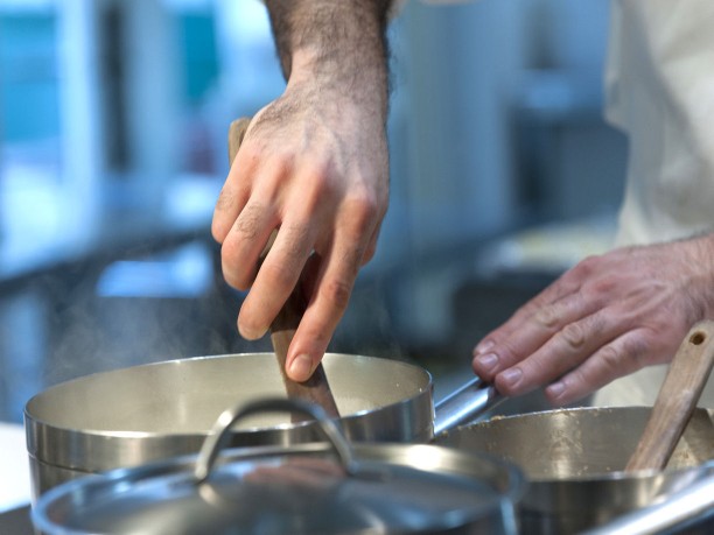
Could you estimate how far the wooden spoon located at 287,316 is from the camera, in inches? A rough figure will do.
44 in or so.

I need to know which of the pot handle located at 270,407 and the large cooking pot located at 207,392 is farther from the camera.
The large cooking pot is the more distant one.

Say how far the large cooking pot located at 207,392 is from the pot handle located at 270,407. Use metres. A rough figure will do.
It's about 0.33 m.

